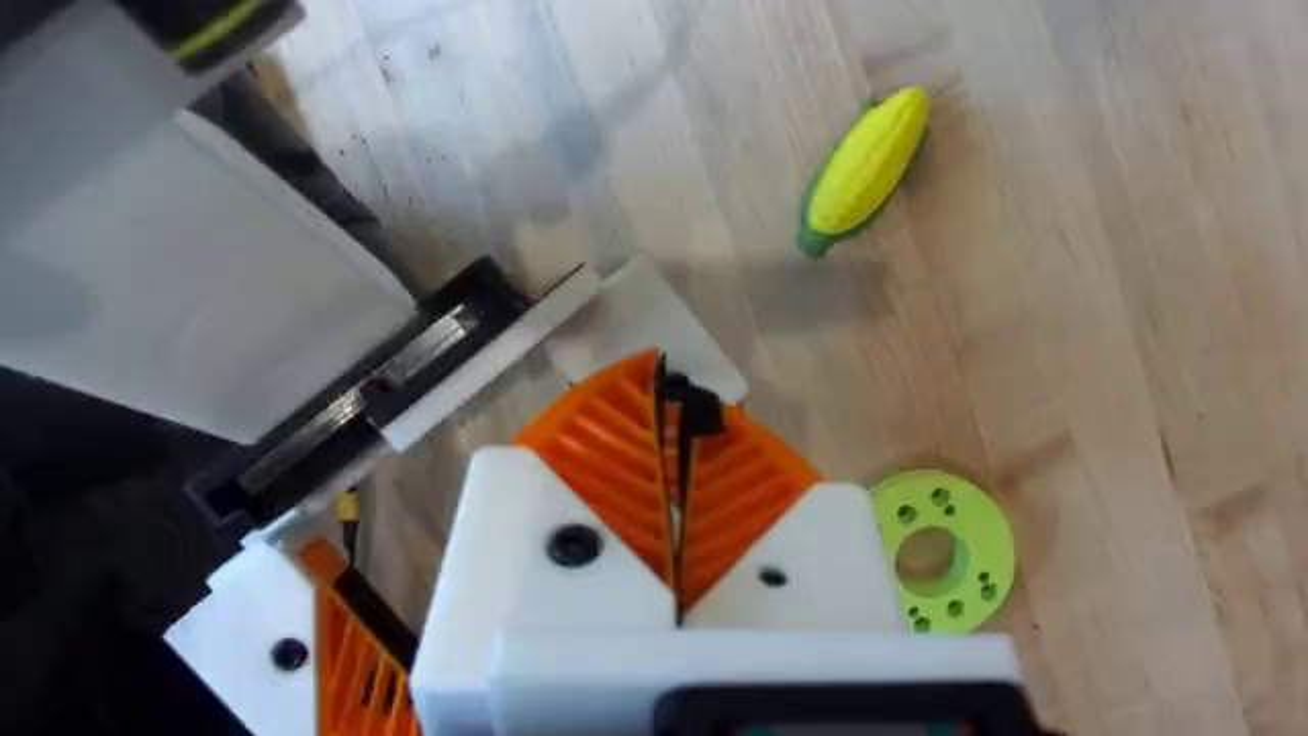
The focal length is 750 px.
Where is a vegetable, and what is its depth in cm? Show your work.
Pixel: (863, 166)
Edge pixels: (804, 253), (921, 88)
Apparent span = √((921 - 804)² + (253 - 88)²) = 202 px
Real span ≈ 9.4 cm
Distance from the camera = focal length × real span / apparent span = 750 × 9.4 / 202 = 34.9 cm
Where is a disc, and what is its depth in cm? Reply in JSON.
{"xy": [941, 550], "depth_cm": 39.8}
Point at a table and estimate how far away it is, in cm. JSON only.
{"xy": [1145, 307], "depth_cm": 38.7}
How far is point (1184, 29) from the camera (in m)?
0.373
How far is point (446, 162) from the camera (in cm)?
37.8
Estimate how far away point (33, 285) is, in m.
0.124
